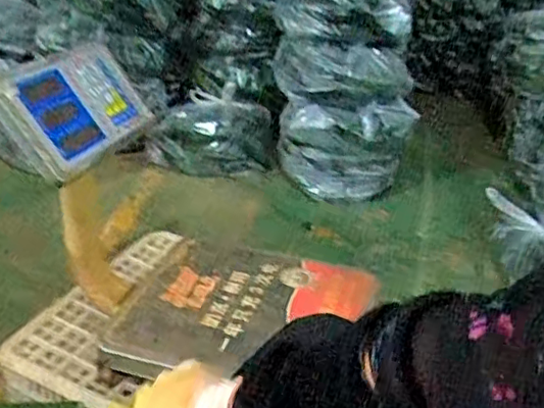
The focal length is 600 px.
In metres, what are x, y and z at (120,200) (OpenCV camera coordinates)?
(-0.406, -0.010, 1.639)

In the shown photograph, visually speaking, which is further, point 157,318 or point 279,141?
point 279,141

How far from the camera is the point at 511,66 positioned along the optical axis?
2.61 metres

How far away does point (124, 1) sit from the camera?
162.2cm

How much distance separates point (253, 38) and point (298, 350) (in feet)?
4.92

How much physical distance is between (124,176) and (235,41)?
21.83 inches

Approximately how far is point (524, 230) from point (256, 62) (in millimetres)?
908

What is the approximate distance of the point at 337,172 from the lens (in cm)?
169.8

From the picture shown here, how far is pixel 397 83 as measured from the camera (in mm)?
1769

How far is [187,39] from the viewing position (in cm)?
188.0

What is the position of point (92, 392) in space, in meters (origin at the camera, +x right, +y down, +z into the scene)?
(-0.245, 0.257, 0.832)

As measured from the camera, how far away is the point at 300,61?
1646 mm

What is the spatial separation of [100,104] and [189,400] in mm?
463

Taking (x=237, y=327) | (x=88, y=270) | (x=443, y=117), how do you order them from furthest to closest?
(x=443, y=117) > (x=88, y=270) > (x=237, y=327)

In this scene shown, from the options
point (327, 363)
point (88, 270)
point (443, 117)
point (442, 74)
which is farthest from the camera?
point (442, 74)

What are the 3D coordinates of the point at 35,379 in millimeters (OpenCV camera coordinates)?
(-326, 243, 843)

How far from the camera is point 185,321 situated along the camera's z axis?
0.83 meters

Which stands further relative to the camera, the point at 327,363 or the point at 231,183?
the point at 231,183

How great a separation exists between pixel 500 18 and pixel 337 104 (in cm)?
114.5

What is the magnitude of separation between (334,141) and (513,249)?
1.760 ft

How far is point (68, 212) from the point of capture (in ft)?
2.91

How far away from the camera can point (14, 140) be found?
0.72 m
